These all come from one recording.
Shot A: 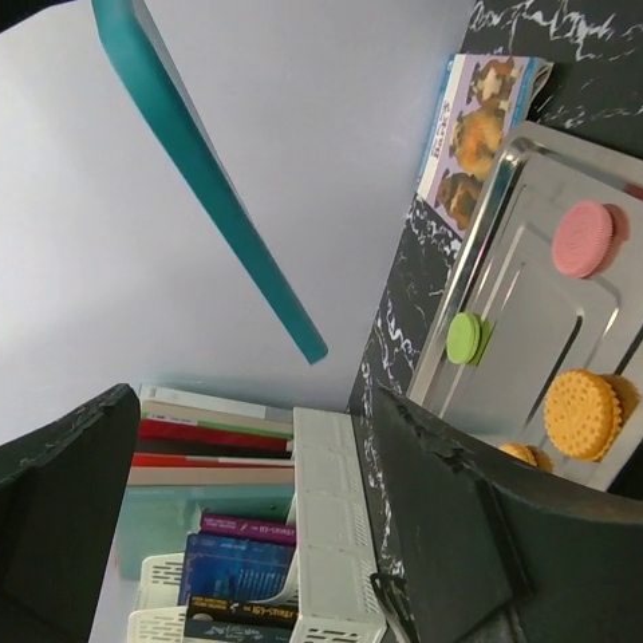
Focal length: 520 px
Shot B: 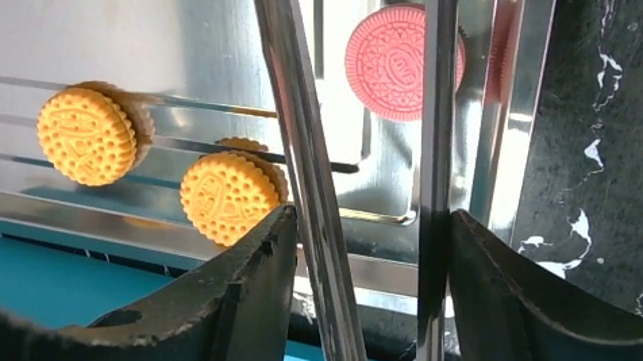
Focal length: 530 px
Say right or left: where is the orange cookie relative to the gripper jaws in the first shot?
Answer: right
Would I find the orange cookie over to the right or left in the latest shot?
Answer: left
